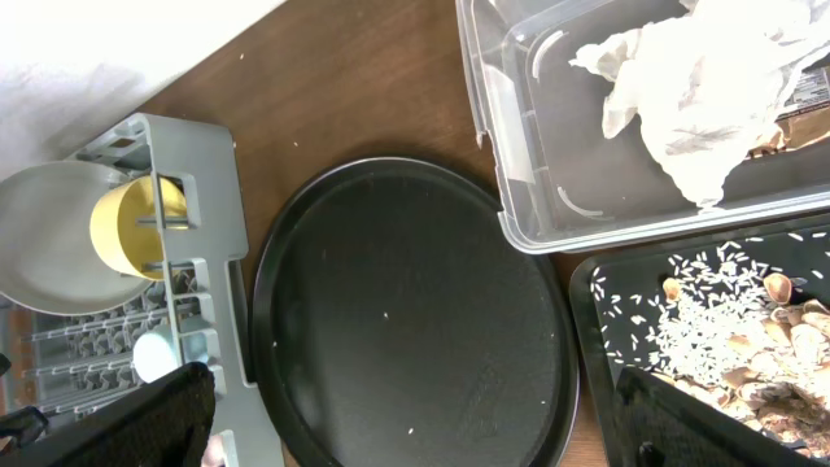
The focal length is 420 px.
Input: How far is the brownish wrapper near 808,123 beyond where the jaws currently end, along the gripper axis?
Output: approximately 0.179 m
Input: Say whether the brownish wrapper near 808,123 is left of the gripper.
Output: nope
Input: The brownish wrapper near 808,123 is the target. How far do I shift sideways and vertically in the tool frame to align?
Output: right: 0.231 m / up: 0.027 m
